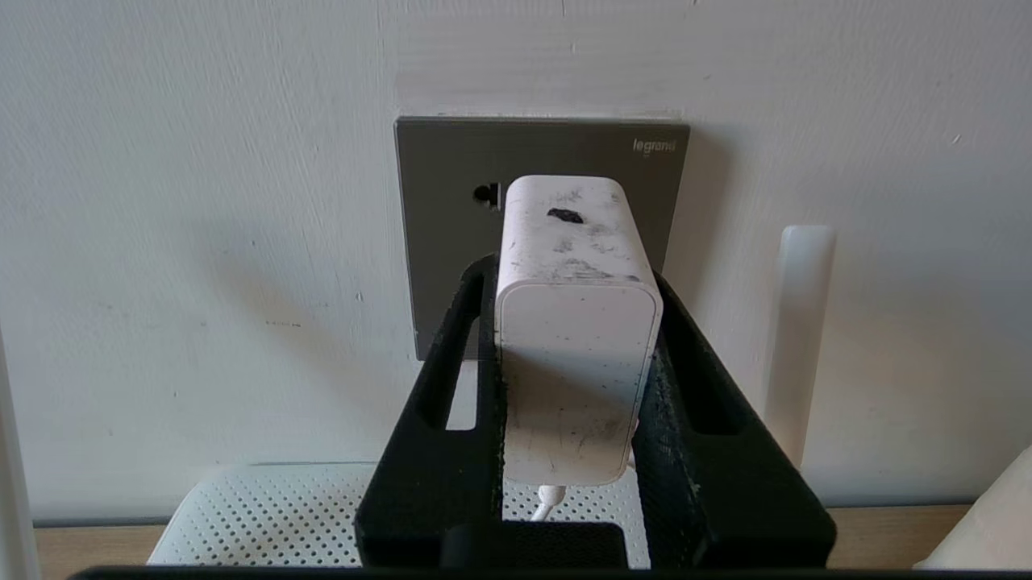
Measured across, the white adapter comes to three centimetres.
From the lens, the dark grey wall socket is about sixteen centimetres away.
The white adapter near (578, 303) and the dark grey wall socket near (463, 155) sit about eight centimetres from each other.
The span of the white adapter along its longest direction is seven centimetres.
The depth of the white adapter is nine centimetres.
